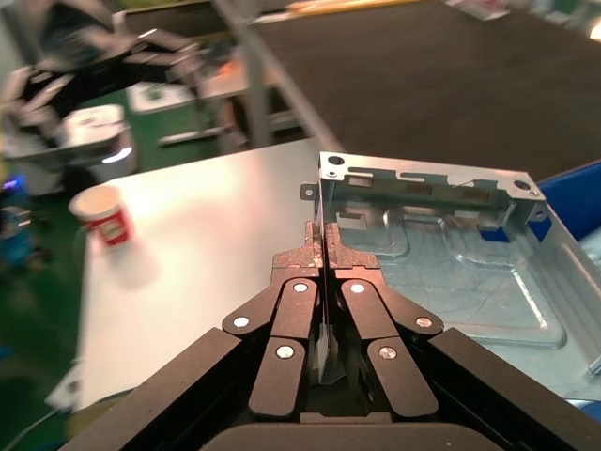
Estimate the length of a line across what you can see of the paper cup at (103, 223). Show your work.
Physical size ~ 11.0 cm
Opposite edges: (90, 188), (111, 245)
Size in pixels = sqrt((111 - 90)**2 + (245 - 188)**2) = 61 px
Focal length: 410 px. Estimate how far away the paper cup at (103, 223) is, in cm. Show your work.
Distance from the camera = focal length * physical size / size in pixels = 410 * 11.0 / 61 = 73.9 cm
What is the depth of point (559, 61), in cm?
69.8
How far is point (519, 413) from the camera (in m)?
0.07
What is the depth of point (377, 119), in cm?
61.2
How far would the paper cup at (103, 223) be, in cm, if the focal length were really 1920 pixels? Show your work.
Distance from the camera = focal length * physical size / size in pixels = 1920 * 11.0 / 61 = 346.2 cm
